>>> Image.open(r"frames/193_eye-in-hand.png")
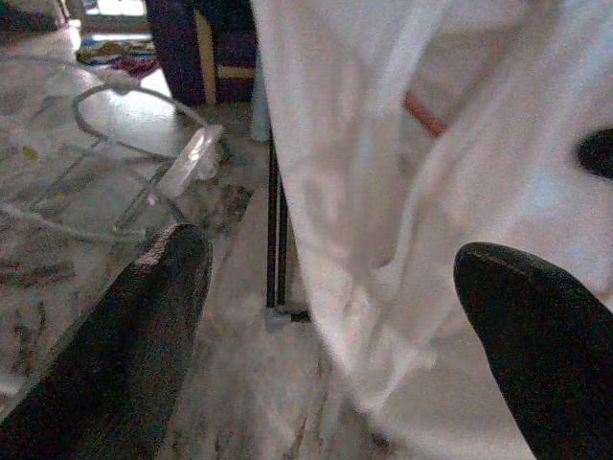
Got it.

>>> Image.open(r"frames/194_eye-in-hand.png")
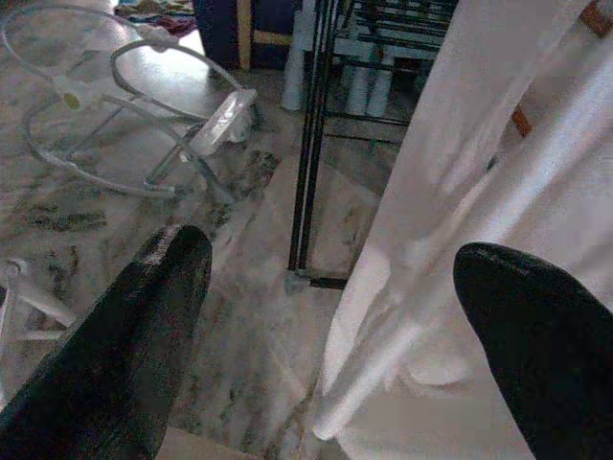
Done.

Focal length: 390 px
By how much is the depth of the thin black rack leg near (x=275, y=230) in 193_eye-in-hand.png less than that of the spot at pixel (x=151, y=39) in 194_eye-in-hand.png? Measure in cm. 25.4 cm
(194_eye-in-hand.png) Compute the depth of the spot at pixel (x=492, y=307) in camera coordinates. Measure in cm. approx. 8.6 cm
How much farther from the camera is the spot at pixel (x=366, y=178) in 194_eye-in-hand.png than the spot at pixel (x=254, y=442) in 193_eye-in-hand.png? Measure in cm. 44.7 cm
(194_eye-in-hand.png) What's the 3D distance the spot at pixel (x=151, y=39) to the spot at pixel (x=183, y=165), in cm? approx. 33.6 cm
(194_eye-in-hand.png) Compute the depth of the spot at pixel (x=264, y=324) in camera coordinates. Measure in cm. approx. 80.3 cm
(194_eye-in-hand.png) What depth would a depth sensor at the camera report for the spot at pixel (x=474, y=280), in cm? approx. 9.4 cm
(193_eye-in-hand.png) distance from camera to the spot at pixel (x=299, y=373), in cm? approx. 78.5 cm
